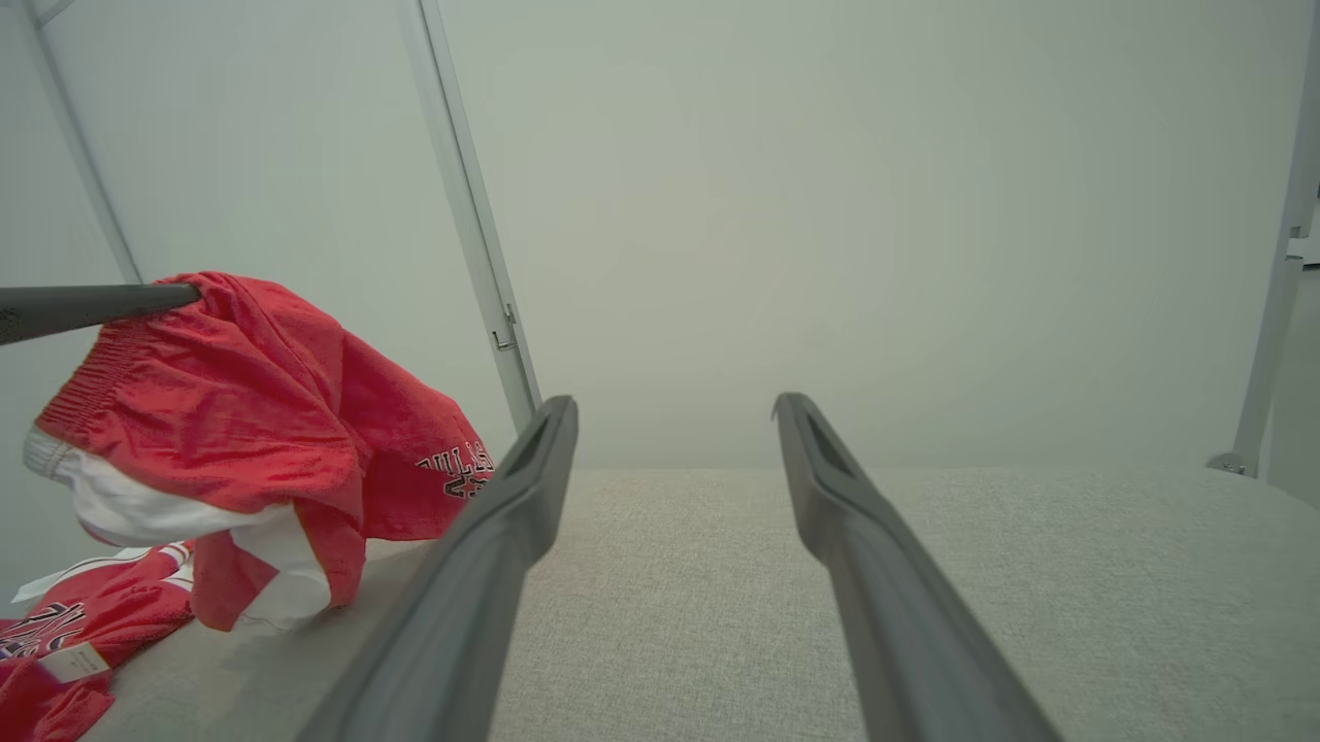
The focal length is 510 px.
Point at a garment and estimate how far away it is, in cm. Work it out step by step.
Position in the image: (235, 434)
Edges: (101, 331), (364, 541)
Span in the image = √((364 - 101)² + (541 - 331)²) = 337 px
Actual span ≈ 16.5 cm
Depth = focal length · actual span / span in the image = 510 · 16.5 / 337 = 25.0 cm
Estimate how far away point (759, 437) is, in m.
0.730
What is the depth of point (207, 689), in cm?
30.7
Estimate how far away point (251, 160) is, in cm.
84.4
